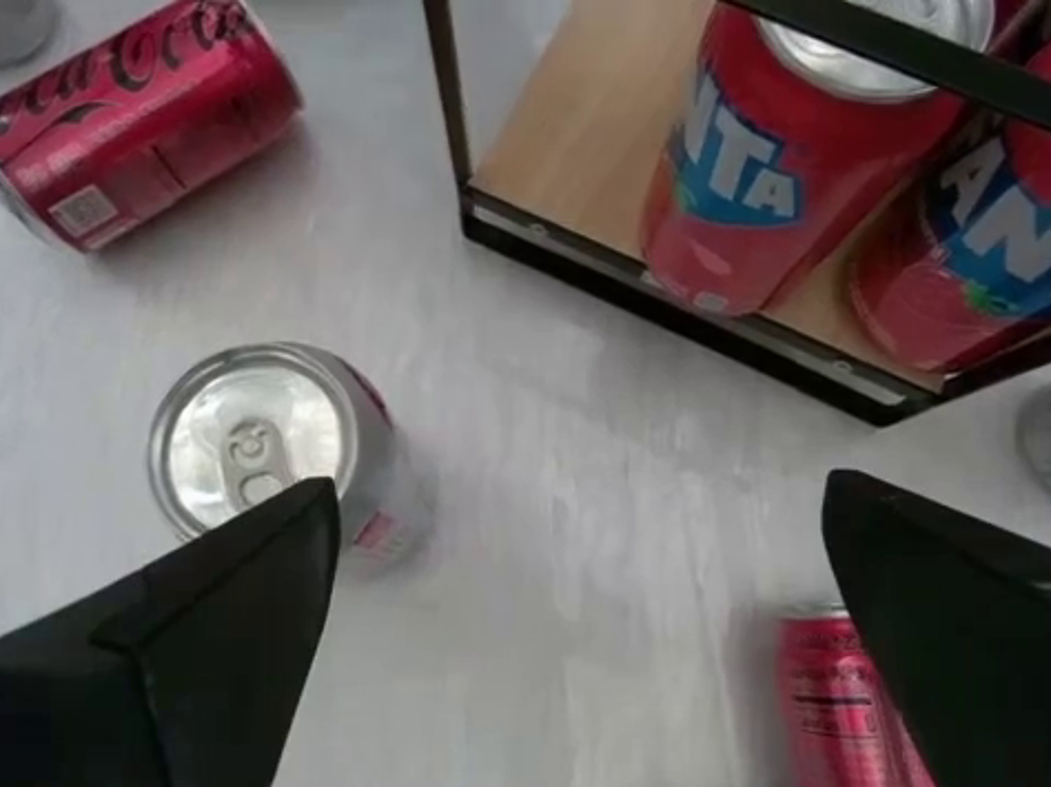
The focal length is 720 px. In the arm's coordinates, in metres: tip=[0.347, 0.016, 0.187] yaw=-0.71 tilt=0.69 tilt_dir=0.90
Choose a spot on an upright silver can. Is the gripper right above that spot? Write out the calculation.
Upright silver can: pixel (258, 453)
Going straight down, the gripper lands at: (552, 599)
Offset right in the image ≈ -0.077 m
Offset up in the image ≈ 0.029 m
Image right, in the arm's axes = (cos(yaw), sin(yaw)) = (cos(-0.71), sin(-0.71)) = (0.758, -0.652)
Image up, in the arm's axes = (-sin(yaw), cos(yaw)) = (0.652, 0.758)
Move = offset right × image right + offset up × image up = -0.077 × (0.758, -0.652) + 0.029 × (0.652, 0.758) = (-0.039, 0.072) m
New position = tip + move = (0.347, 0.016) + (-0.039, 0.072) = (0.308, 0.088) m
Length of the move = √((-0.039)² + 0.072²) = 0.082 m
Lined up (within 0.02 m)? 0.082 ≥ 0.02, so no
